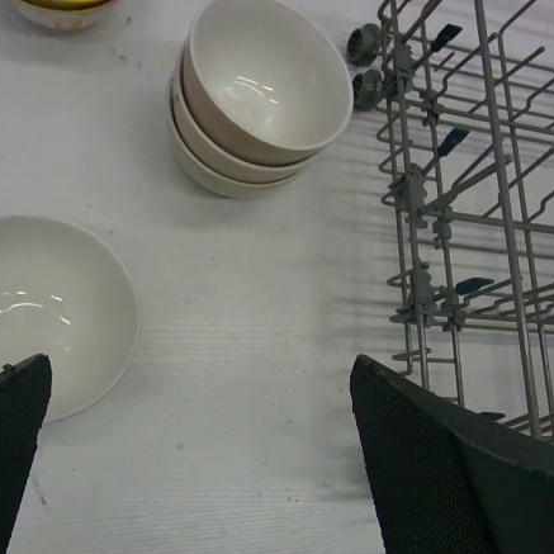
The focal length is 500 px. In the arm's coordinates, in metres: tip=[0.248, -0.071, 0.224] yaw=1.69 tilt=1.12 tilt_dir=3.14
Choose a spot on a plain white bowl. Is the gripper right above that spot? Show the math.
Plain white bowl: at (204, 148)
Where the gripper would land: (132, 419)
Offset right in the picture: about 0.031 m
Offset up in the picture: about 0.165 m
Picture right, in the arm's axes = (cos(yaw), sin(yaw)) = (cos(1.69), sin(1.69)) = (-0.119, 0.993)
Picture up, in the arm's axes = (-sin(yaw), cos(yaw)) = (-0.993, -0.119)
Move = offset right * picture right + offset up * picture up = 0.031 * (-0.119, 0.993) + 0.165 * (-0.993, -0.119) = (-0.168, 0.011) m
Goal = tip + move = (0.248, -0.071) + (-0.168, 0.011) = (0.080, -0.060) m
Distance to move = sqrt((-0.168)^2 + 0.011^2) = 0.168 m
Lined up (within 0.02 m)? 0.168 >= 0.02, so no
